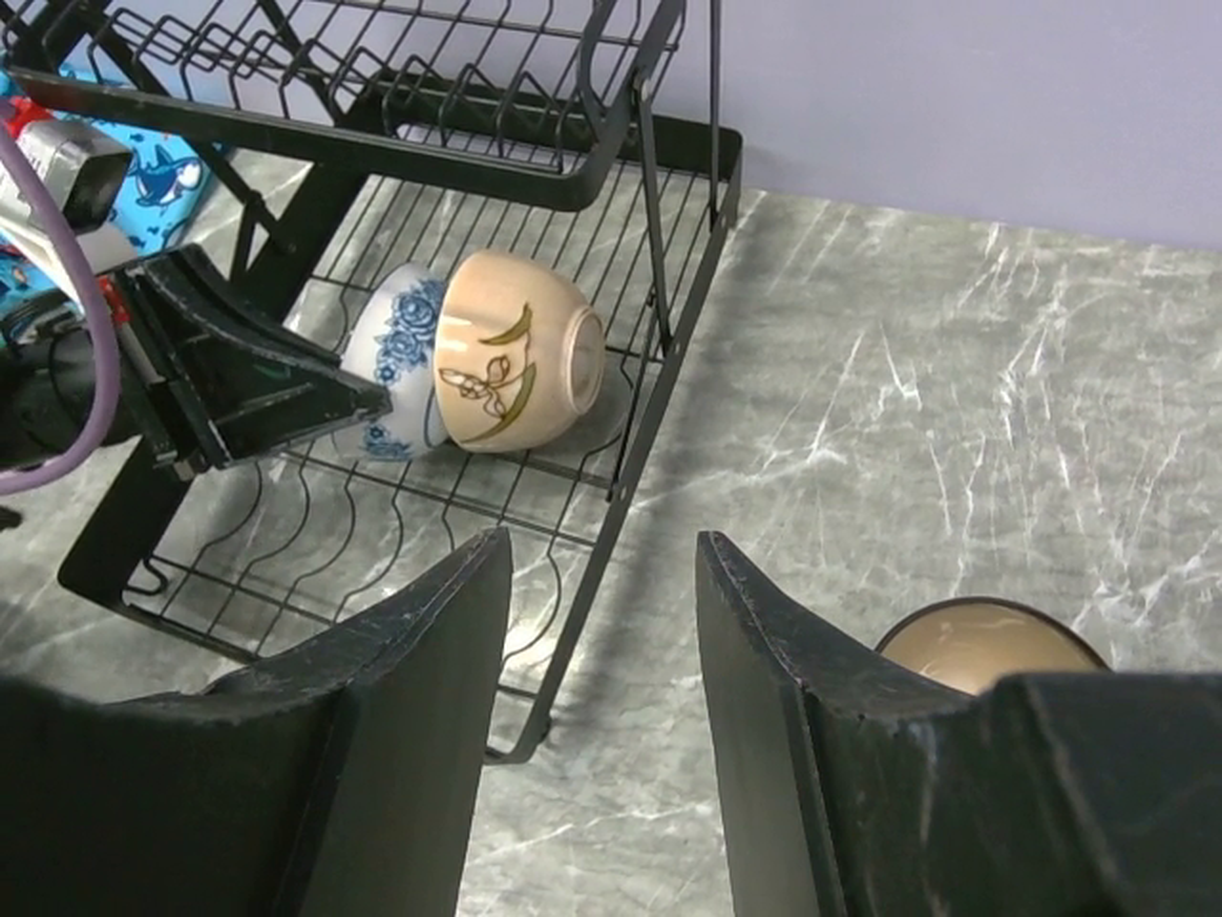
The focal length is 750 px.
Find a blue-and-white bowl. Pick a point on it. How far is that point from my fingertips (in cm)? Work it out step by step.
Where the fingertips would meet: at (598, 548), depth ≈ 14.9 cm
Blue-and-white bowl: at (388, 352), depth ≈ 39.5 cm
Forward = object depth - fingertip depth = 39.5 - 14.9 = 24.6 cm
Right of the fingertips ≈ -11.9 cm
Down from the fingertips ≈ -7.3 cm
Distance = √(forward² + right² + down²) = √(24.6² + (-11.9)² + (-7.3)²) = 28.3 cm
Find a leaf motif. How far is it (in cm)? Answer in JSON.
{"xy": [520, 329], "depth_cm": 38.8}
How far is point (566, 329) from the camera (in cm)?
39.7
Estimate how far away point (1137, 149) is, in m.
0.441
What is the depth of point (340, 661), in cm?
8.3
